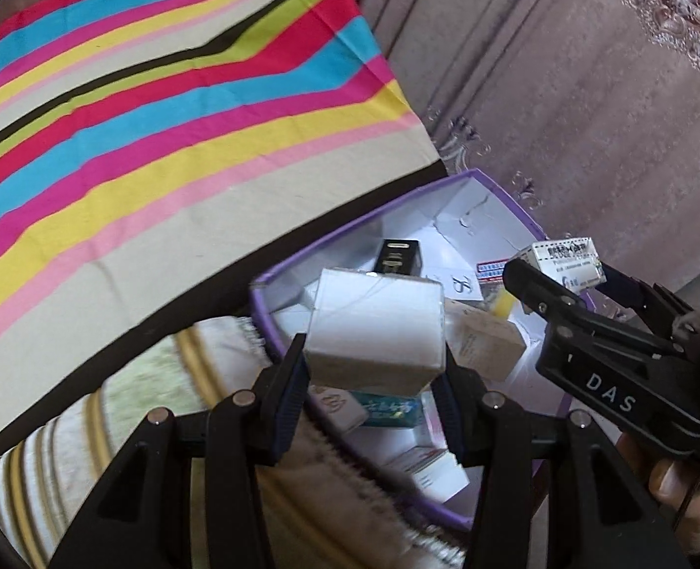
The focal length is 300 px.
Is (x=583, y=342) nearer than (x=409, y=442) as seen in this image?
Yes

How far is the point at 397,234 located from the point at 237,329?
0.739 ft

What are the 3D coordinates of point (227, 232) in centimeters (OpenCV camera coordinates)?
(-8.3, -3.4, 19.2)

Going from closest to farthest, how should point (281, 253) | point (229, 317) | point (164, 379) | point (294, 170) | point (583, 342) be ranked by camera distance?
point (583, 342) → point (164, 379) → point (229, 317) → point (281, 253) → point (294, 170)

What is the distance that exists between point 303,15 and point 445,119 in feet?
2.270

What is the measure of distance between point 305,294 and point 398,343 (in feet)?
0.574

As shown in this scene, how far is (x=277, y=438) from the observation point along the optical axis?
0.073 m

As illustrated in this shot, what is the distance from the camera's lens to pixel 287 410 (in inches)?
3.31

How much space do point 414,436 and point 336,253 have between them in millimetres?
185

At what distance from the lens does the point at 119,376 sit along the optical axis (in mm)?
116

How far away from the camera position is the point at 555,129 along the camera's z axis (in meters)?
0.622

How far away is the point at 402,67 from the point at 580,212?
638 millimetres

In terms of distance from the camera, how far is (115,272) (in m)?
0.151

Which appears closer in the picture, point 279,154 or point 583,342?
point 583,342

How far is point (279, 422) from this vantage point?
3.02 inches

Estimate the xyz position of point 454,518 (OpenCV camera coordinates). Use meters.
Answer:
(0.060, 0.145, 0.138)

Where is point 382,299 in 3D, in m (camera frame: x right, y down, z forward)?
(0.010, 0.005, 0.098)

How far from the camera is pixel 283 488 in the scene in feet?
0.332

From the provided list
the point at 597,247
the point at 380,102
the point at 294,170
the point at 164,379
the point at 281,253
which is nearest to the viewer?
the point at 164,379

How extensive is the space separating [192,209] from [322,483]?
0.187m

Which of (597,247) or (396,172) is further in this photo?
(597,247)

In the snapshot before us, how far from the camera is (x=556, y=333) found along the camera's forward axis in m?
0.085

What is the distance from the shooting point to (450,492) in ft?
0.599
